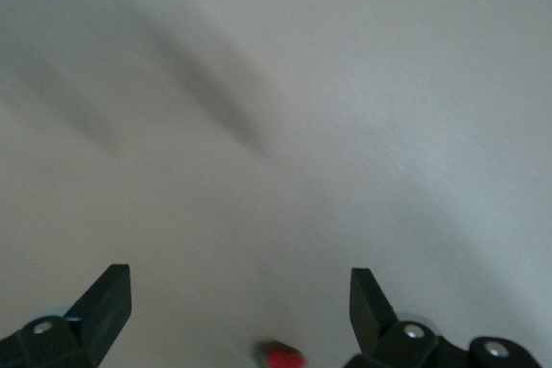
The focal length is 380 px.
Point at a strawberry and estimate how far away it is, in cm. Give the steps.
Location: (281, 358)
Endpoints: (253, 356), (303, 356)
Size in the image = 303 - 253 = 50 px
Real size ~ 4.0 cm
Depth = focal length * real size / size in the image = 380 * 4.0 / 50 = 30.4 cm
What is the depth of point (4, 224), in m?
0.263
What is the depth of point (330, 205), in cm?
25.9
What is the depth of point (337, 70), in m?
0.231
